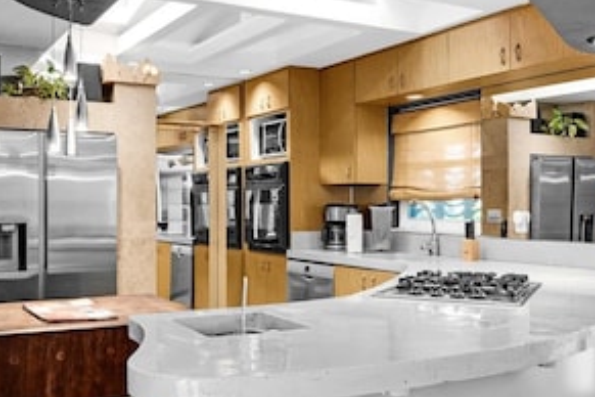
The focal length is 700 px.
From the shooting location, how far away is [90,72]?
5.07 m

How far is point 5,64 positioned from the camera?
197 inches

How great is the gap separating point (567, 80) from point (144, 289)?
125 inches

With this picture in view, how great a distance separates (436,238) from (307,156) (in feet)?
4.82

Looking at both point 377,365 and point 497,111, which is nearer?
point 377,365

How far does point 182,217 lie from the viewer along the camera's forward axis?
8900mm

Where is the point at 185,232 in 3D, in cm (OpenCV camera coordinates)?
(-145, 43, 879)

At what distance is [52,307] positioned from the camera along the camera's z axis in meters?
3.31

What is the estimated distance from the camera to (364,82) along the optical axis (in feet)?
18.9

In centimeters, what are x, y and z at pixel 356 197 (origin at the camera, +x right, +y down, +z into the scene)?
(51, 0, 633)

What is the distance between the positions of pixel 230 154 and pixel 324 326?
5238 mm

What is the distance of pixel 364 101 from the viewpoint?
579 cm

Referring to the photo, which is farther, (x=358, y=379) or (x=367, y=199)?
(x=367, y=199)

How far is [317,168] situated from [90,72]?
221cm

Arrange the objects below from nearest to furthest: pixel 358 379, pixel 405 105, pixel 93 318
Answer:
pixel 358 379 < pixel 93 318 < pixel 405 105

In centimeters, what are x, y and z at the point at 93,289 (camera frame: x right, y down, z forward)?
(-143, 63, 472)

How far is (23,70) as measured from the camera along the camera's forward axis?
469 centimetres

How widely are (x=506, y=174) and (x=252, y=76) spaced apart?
2725mm

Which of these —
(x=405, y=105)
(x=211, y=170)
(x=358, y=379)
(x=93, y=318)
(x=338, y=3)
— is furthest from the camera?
(x=211, y=170)

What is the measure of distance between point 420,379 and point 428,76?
3.78 m

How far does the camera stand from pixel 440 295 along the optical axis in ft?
9.06

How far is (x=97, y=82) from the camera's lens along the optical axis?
508 centimetres

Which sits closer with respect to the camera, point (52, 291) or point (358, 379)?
point (358, 379)
